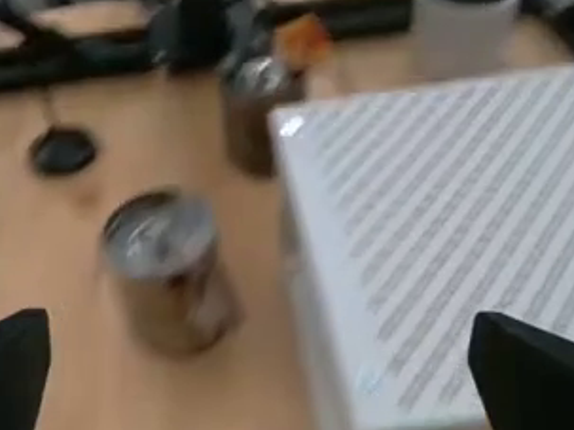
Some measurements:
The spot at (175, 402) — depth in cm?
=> Around 39.4 centimetres.
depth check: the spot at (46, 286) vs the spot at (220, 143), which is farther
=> The spot at (220, 143).
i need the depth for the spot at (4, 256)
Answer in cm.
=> Around 48.6 centimetres.
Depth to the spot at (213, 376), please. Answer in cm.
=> Around 40.8 centimetres.
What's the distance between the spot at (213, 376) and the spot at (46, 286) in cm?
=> Around 15.9 centimetres.
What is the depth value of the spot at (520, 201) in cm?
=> Around 32.3 centimetres.
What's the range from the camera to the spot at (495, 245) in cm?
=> Around 30.4 centimetres.
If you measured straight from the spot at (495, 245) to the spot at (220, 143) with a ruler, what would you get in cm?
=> Around 33.3 centimetres.
